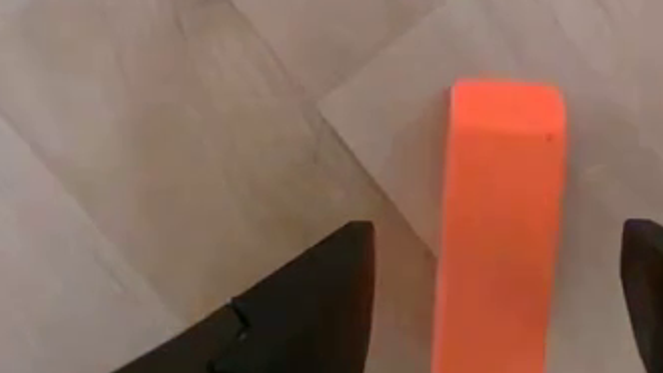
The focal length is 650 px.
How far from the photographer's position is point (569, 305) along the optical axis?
12.7 centimetres

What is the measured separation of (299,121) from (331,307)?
0.06 meters

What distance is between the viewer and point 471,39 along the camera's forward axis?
12.0cm

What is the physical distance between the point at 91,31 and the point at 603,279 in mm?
110

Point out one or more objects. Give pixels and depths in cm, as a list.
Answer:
- short orange stick [501,237]: 11.4 cm

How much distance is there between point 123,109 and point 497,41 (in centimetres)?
7.2

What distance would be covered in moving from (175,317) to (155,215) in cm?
2.1

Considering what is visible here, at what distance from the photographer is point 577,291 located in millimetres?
126

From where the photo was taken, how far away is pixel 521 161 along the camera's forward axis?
112mm

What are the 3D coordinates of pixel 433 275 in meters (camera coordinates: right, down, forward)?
(0.021, 0.018, 0.129)

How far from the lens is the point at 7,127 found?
13.4 cm

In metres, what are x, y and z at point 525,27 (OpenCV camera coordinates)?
(0.037, -0.030, 0.118)

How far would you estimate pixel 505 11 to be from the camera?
11.8 cm

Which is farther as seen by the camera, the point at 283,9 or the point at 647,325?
the point at 283,9

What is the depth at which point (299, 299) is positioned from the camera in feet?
0.25

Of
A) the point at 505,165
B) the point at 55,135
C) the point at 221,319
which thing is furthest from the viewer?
the point at 55,135

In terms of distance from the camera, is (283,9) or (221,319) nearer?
(221,319)

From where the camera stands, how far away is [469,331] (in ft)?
0.39
